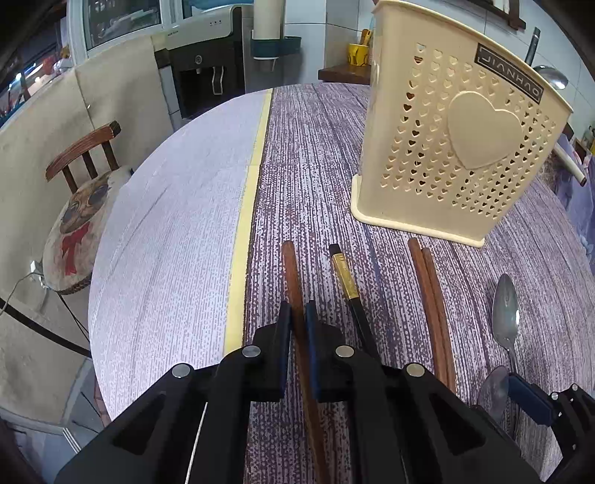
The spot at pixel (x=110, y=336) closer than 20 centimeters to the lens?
yes
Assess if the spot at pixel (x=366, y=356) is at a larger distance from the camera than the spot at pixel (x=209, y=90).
no
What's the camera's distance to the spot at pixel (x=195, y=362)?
The distance from the camera to the spot at pixel (x=195, y=362) comes out to 10.8 centimeters.
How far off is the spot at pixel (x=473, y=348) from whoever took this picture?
The scene depth at the spot at pixel (x=473, y=348) is 10.9 centimeters.
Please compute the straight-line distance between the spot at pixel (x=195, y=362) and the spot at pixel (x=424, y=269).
The vector from the spot at pixel (x=195, y=362) to the spot at pixel (x=424, y=269) has a length of 15.6 centimeters.
